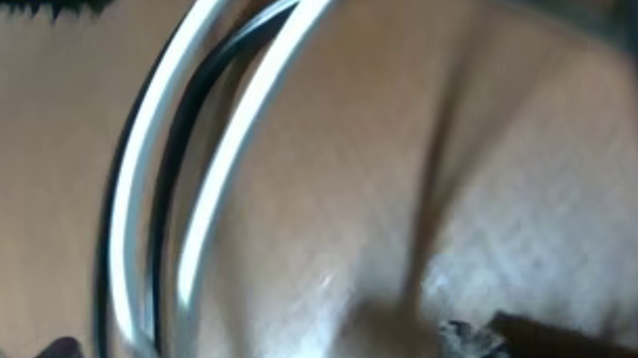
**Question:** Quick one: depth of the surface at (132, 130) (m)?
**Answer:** About 0.148 meters from the camera.

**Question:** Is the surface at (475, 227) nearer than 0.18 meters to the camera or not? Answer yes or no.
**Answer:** yes

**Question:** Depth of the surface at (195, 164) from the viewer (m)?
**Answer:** Around 0.138 meters.

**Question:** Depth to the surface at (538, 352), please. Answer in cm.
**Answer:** The surface at (538, 352) sits about 9.4 centimeters away.

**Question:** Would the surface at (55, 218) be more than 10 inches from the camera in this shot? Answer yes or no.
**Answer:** no

